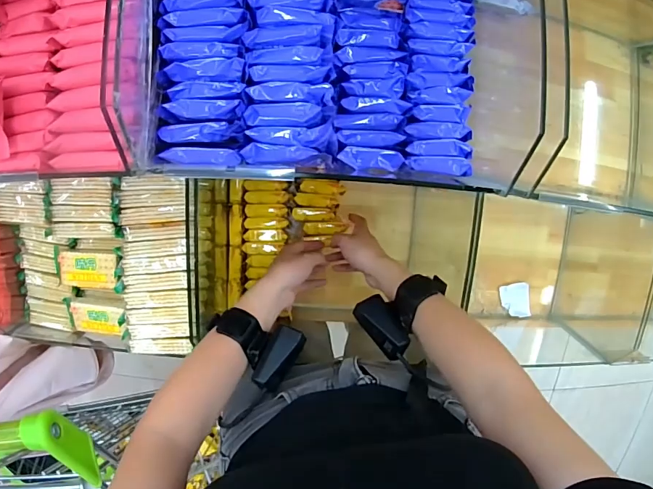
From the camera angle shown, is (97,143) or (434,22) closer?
(97,143)

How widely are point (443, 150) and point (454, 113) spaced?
3.9 centimetres

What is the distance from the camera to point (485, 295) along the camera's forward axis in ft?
2.408

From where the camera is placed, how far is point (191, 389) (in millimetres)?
366

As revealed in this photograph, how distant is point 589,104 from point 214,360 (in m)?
3.214

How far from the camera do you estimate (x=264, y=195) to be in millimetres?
624

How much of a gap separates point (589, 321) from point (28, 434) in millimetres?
883

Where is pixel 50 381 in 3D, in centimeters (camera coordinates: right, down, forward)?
(-33.7, 16.7, 45.3)

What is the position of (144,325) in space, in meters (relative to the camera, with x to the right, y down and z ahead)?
(-0.218, 0.097, 0.498)

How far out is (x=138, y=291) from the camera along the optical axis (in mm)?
491

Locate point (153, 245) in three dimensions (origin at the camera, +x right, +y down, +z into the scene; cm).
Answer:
(-20.0, -0.1, 49.0)

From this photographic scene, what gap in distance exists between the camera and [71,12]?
0.920ft

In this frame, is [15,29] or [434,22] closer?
[15,29]

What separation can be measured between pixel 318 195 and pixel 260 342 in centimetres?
25.1

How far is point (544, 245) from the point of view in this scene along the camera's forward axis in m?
0.717

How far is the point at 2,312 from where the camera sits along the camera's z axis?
53.3cm

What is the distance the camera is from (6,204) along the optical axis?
0.460 m

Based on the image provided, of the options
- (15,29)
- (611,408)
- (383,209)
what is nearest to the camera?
(15,29)

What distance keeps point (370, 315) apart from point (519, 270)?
1.285 feet

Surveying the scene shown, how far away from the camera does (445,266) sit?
69.0cm

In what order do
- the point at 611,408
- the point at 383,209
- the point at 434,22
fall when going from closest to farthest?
the point at 434,22, the point at 383,209, the point at 611,408

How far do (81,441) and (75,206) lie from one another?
0.278 m
